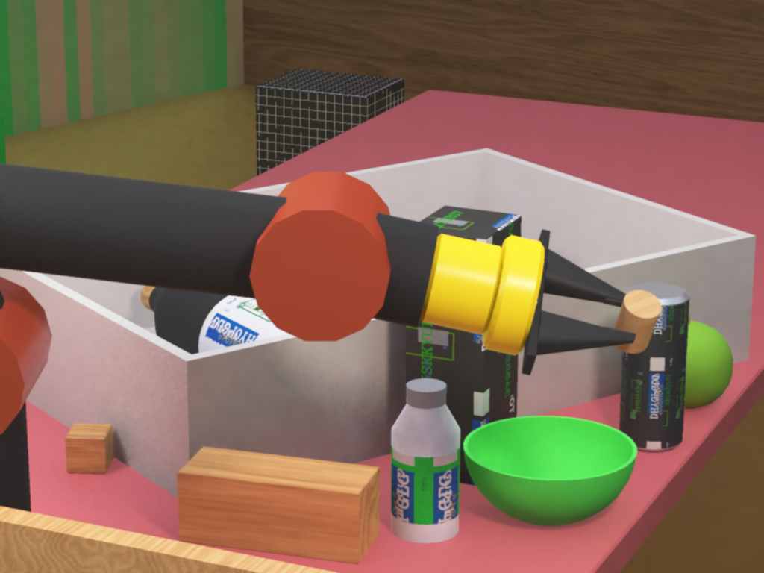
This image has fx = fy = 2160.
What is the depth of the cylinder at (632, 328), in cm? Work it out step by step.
Actual size ≈ 4.3 cm
Edges: (624, 351), (647, 292)
Size in the image = √((647 - 624)² + (351 - 292)²) = 63 px
Distance = focal length × actual size / size in the image = 2160 × 4.3 / 63 = 147.4 cm
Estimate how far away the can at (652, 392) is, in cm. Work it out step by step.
Actual size ≈ 14.0 cm
Edges: (649, 452), (658, 283)
Size in the image = √((658 - 649)² + (452 - 283)²) = 169 px
Distance = focal length × actual size / size in the image = 2160 × 14.0 / 169 = 178.9 cm
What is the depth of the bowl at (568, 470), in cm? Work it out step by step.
Actual size ≈ 12.4 cm
Edges: (468, 470), (633, 470)
Size in the image = 633 - 468 = 165 px
Distance = focal length × actual size / size in the image = 2160 × 12.4 / 165 = 162.3 cm
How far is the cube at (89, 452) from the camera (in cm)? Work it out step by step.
Actual size ≈ 4.1 cm
Edges: (89, 423), (89, 473)
Size in the image = 473 - 423 = 50 px
Distance = focal length × actual size / size in the image = 2160 × 4.1 / 50 = 177.1 cm
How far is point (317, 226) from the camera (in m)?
1.381
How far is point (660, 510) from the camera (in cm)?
172.5
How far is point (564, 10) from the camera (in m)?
5.398
